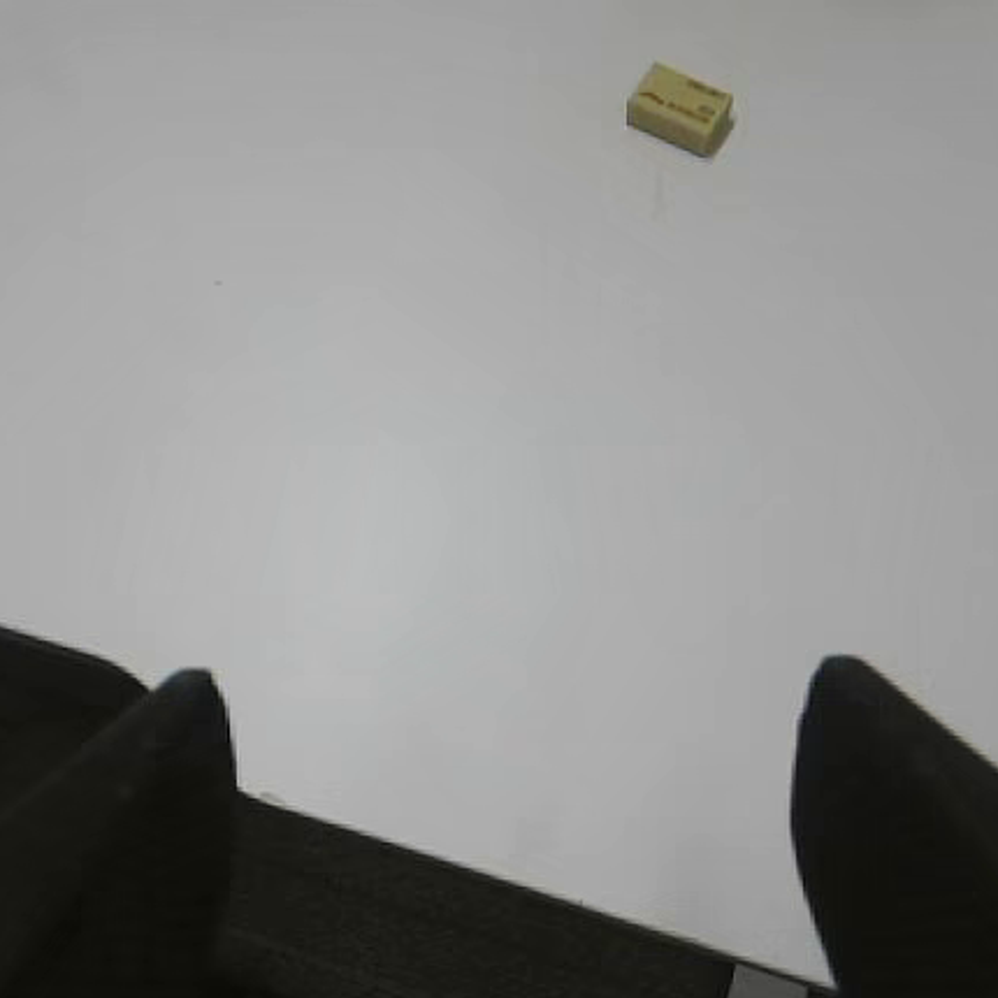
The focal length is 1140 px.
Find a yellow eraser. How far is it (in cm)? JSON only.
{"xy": [690, 114], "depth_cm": 39.3}
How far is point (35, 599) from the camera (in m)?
0.331
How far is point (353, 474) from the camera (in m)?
0.348
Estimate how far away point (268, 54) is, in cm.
41.9
